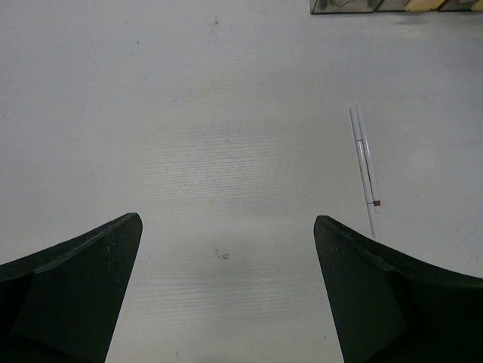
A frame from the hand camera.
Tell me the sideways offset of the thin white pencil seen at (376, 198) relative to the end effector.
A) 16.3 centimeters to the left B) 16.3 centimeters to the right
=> B)
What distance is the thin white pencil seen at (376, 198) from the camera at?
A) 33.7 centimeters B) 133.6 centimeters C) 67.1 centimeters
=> A)
